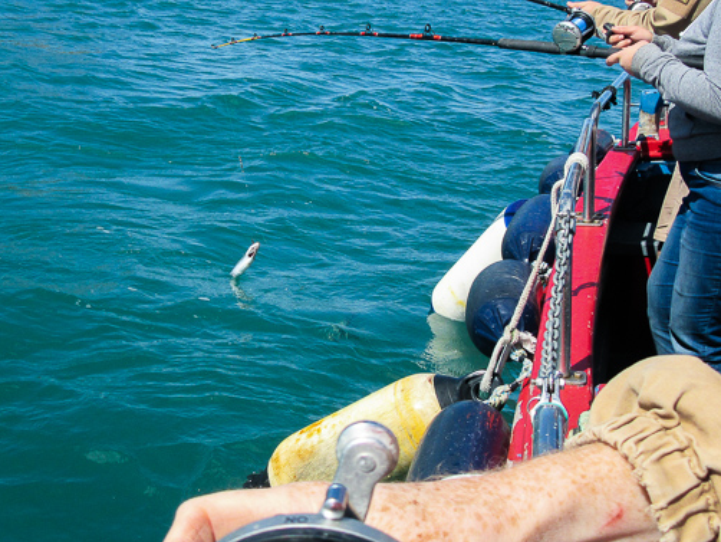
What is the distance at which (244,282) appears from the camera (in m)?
6.84

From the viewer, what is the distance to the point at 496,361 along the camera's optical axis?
11.8 ft

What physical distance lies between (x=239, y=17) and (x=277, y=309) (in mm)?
17889

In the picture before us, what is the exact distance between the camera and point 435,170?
10.9 meters

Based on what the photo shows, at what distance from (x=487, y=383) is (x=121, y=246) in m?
4.35

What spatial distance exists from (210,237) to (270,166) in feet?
8.99

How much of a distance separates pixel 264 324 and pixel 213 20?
17182 millimetres

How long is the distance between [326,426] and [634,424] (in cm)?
297

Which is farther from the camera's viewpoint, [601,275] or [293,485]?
[601,275]

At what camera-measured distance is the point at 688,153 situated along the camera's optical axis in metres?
2.99

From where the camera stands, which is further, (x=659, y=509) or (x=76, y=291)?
(x=76, y=291)

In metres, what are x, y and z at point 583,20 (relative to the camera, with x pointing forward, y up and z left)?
(4.70, 1.40, -1.24)

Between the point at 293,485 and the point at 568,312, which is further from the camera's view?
the point at 568,312

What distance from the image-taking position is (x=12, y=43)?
15177 mm

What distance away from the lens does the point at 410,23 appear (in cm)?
2501

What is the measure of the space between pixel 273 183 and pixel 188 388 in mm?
4577

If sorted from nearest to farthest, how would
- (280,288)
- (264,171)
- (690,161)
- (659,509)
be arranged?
(659,509), (690,161), (280,288), (264,171)

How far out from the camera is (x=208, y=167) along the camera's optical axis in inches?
388

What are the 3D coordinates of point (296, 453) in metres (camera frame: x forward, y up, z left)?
(4.03, -0.88, 0.31)

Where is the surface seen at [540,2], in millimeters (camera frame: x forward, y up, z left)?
(5937, 1908, -1271)

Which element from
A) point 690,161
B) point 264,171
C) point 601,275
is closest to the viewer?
point 690,161

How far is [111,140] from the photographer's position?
10145 millimetres

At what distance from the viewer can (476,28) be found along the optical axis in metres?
25.8
